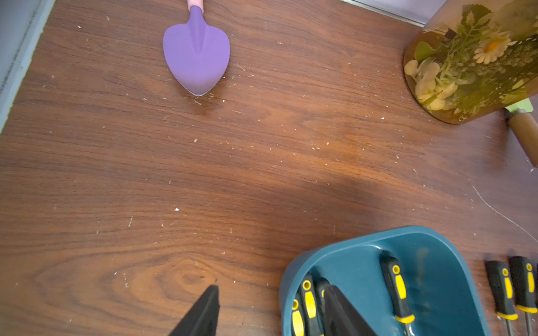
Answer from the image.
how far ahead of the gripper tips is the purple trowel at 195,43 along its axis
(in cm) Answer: roughly 20 centimeters
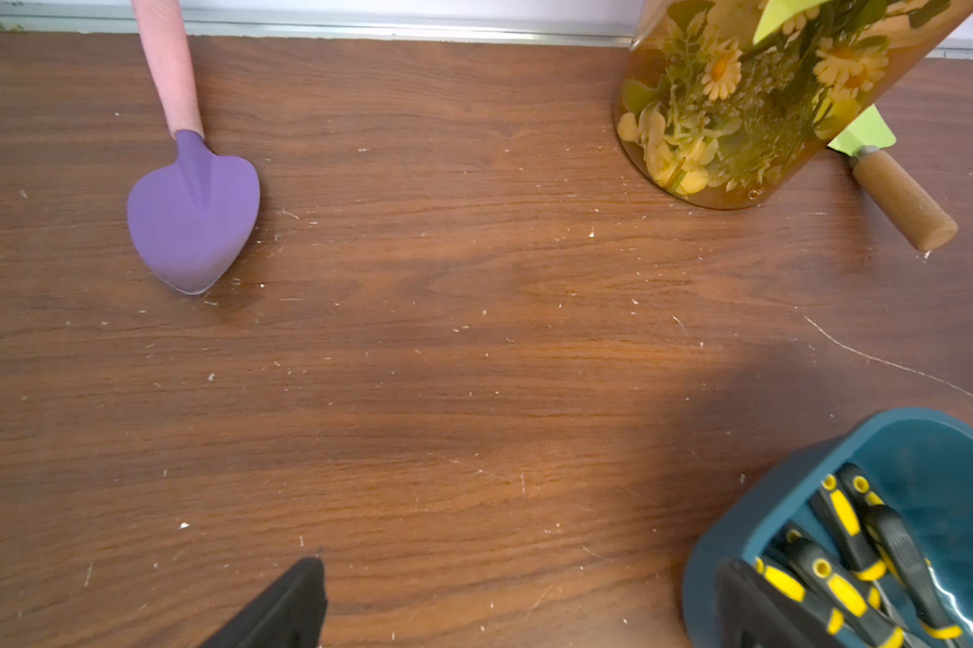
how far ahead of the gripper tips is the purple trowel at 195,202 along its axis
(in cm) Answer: roughly 19 centimeters
